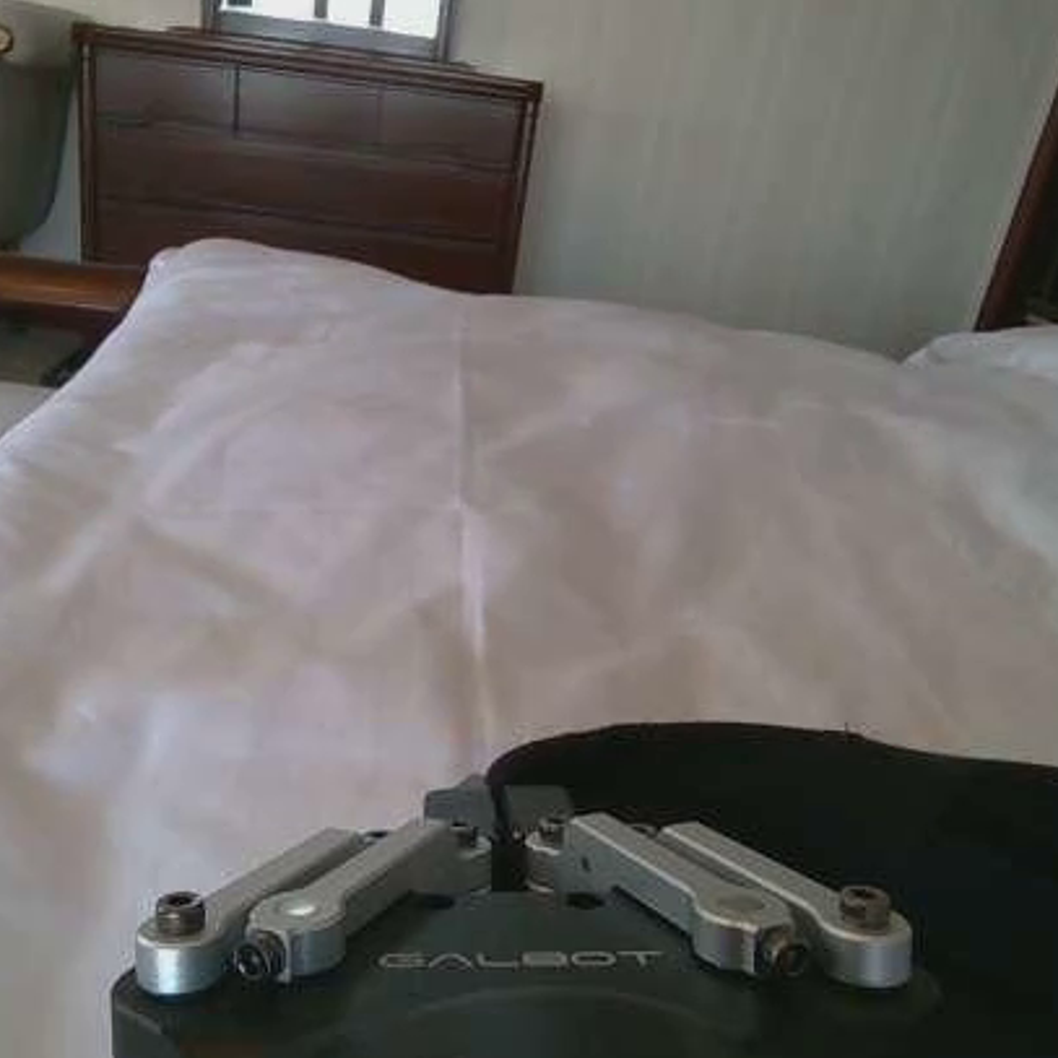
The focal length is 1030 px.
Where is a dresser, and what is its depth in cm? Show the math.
Location: (373, 159)
Endpoints: (80, 141), (526, 176)
Span in the image = √((526 − 80)² + (176 − 141)²) = 447 px
True span ≈ 110.4 cm
Depth = focal length × true span ÷ span in the image = 1030 × 110.4 ÷ 447 = 254.4 cm
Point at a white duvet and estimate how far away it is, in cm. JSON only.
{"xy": [352, 531], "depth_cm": 54.2}
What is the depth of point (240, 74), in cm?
245.8
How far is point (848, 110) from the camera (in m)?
2.967
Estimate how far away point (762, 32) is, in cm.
287.3
